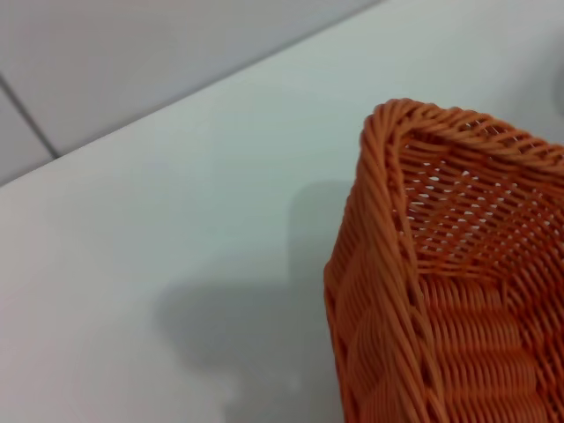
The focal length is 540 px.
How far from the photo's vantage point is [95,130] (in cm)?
40.7

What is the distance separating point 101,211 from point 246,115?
130 millimetres

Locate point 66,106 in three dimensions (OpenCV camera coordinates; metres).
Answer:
(-0.146, -0.075, 0.377)

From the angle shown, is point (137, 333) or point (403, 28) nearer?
point (137, 333)

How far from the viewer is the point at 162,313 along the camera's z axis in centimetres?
34.0

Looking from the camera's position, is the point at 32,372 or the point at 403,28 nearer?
the point at 32,372

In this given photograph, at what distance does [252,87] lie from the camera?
0.43m

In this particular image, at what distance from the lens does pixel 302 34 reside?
0.45 metres

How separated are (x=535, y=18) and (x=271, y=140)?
288 millimetres

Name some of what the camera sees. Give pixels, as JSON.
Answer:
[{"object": "orange basket", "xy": [458, 282]}]

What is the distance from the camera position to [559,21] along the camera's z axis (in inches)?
19.73

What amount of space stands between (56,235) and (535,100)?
391 millimetres

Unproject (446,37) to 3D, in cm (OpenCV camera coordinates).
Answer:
(14.3, -14.8, 45.4)

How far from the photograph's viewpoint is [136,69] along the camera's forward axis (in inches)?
15.38

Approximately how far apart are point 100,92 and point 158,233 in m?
0.11

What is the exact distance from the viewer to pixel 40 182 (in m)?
0.39

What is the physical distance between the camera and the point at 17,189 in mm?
384
